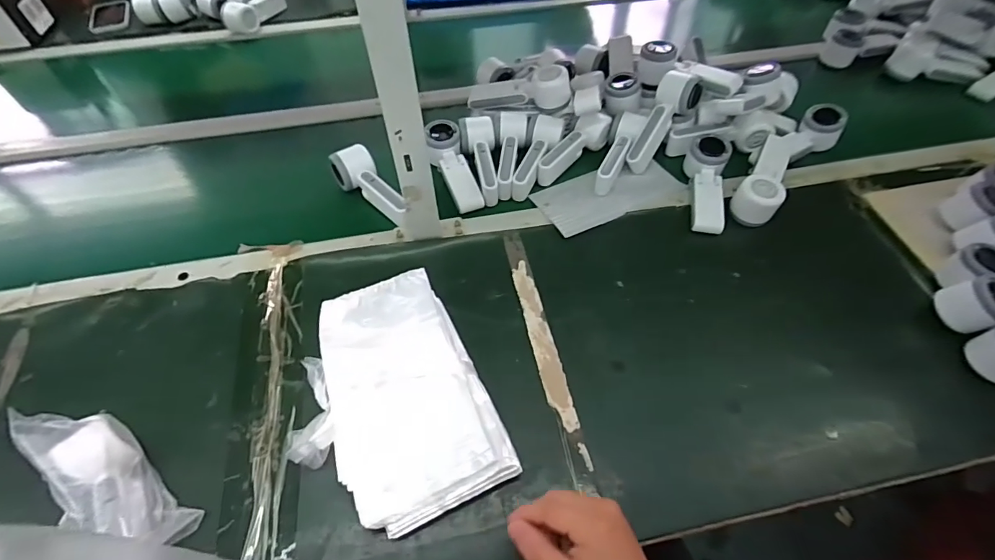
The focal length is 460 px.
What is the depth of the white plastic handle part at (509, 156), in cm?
72.1
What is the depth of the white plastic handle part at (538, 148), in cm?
71.2
